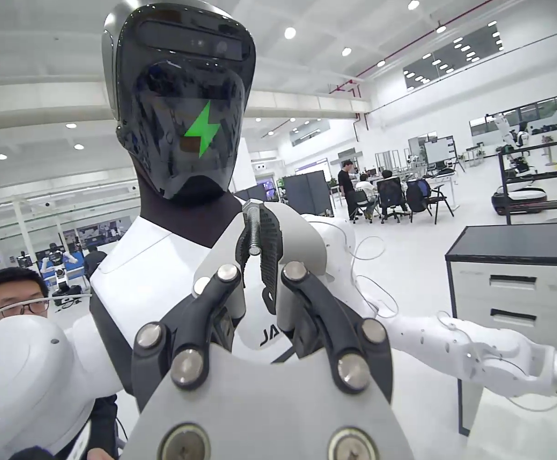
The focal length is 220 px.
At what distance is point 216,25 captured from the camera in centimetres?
19.5

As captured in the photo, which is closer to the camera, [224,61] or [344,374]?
[344,374]

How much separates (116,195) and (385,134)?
7.653m

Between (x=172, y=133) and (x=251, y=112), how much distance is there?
18.537 feet

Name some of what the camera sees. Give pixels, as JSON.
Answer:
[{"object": "bolt", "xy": [252, 231]}]

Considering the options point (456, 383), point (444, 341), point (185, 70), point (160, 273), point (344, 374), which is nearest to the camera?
point (344, 374)

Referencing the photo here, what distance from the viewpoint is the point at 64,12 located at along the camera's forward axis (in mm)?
2213

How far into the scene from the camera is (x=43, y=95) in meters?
2.810

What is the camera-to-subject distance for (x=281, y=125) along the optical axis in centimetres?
640.9

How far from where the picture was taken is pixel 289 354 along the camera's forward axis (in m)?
0.260

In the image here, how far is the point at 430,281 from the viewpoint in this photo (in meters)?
2.220

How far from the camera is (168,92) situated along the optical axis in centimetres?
20.3

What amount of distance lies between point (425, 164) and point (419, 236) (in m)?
2.571

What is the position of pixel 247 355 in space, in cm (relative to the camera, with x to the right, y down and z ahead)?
(-3.2, 12.3, 21.6)

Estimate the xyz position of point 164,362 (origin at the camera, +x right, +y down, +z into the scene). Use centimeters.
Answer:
(-3.4, 3.9, 6.5)

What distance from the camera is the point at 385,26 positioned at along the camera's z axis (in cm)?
423.7

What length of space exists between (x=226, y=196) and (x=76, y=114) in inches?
181.68

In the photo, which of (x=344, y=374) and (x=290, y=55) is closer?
(x=344, y=374)
